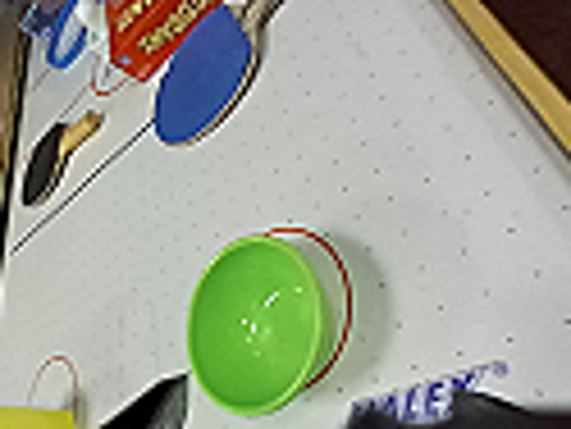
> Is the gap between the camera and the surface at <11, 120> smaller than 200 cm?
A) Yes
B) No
A) Yes
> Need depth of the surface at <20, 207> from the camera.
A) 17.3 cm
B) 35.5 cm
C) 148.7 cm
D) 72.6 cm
D) 72.6 cm
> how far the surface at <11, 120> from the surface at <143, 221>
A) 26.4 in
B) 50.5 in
A) 26.4 in
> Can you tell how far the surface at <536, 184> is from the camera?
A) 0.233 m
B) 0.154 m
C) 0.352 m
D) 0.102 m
A) 0.233 m
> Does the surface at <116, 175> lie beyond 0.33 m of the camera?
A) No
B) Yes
B) Yes
